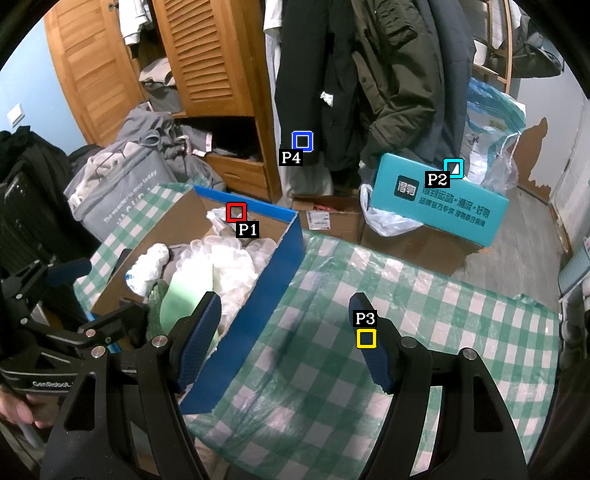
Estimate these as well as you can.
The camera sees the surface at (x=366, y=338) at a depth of 88 millimeters.
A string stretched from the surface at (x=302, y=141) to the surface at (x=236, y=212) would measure 298 millimeters.
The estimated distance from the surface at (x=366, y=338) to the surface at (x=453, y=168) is 486 millimeters.
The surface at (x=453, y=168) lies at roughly 382 millimeters from the camera.
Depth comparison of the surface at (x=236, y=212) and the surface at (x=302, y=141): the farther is the surface at (x=302, y=141).
